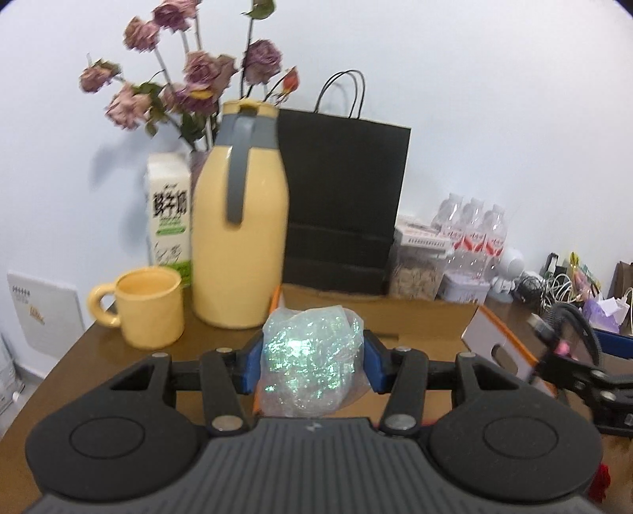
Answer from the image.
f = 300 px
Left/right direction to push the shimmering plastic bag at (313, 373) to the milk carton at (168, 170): left.
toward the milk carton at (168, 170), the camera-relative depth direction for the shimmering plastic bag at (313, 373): farther
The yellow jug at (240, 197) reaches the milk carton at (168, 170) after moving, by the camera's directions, 0.15 m to the left, 0.08 m up and 0.10 m forward.
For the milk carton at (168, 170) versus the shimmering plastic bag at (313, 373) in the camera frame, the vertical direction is up.
